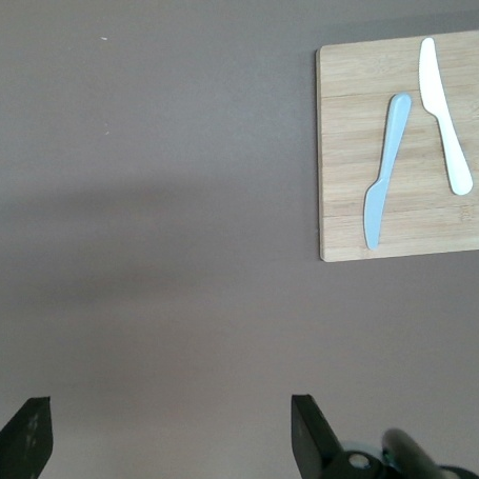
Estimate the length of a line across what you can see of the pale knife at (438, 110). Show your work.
Real size: about 17.1 cm
Endpoints: (421, 46), (462, 194)
Size in pixels = sqrt((462 - 421)^2 + (194 - 46)^2) = 154 px
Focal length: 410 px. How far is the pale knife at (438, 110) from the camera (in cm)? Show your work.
Depth = focal length * real size / size in pixels = 410 * 17.1 / 154 = 45.5 cm
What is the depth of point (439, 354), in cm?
52.8
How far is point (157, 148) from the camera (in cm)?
46.3
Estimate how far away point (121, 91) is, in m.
0.448
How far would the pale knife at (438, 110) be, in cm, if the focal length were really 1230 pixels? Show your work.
Depth = focal length * real size / size in pixels = 1230 * 17.1 / 154 = 136.6 cm
